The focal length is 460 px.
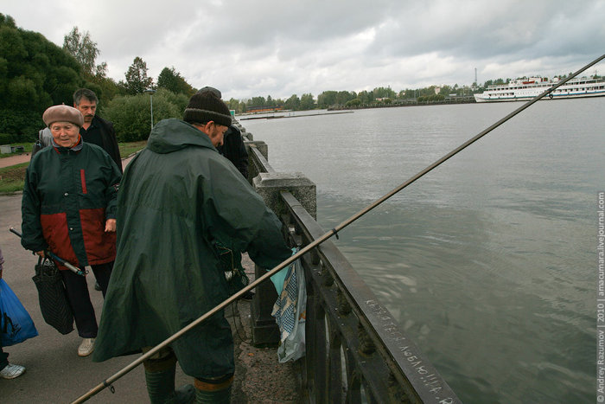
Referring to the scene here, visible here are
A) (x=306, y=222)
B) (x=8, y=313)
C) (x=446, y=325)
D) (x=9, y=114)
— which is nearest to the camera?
(x=306, y=222)

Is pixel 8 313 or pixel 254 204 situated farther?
pixel 8 313

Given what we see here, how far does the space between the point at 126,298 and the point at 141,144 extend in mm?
30287

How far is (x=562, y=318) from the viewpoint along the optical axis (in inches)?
306

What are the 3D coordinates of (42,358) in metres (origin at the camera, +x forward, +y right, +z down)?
(3.72, -2.09, 1.26)

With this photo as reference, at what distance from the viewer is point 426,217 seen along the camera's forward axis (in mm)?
13367

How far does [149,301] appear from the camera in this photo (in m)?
2.06

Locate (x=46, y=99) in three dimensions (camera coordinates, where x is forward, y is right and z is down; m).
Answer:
(37.34, -20.69, -8.30)

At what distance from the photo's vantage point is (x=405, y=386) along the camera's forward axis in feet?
4.26

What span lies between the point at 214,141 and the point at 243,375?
1.79 m

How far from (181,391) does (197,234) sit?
133 centimetres

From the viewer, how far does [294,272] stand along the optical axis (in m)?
2.59

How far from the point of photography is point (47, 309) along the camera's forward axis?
3.58 metres

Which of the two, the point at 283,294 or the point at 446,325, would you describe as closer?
the point at 283,294

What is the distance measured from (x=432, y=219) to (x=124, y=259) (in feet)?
39.4

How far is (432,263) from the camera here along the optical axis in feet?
32.7

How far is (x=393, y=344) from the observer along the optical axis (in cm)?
141

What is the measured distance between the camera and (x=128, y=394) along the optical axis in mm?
3188

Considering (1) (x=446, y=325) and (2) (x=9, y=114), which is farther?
(2) (x=9, y=114)

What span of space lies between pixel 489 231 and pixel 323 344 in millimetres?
10932

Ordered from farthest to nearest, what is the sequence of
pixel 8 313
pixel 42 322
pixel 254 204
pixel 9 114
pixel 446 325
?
1. pixel 9 114
2. pixel 446 325
3. pixel 42 322
4. pixel 8 313
5. pixel 254 204

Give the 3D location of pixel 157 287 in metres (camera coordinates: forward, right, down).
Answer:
(2.01, -0.63, 0.37)

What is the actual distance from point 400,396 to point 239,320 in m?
2.74
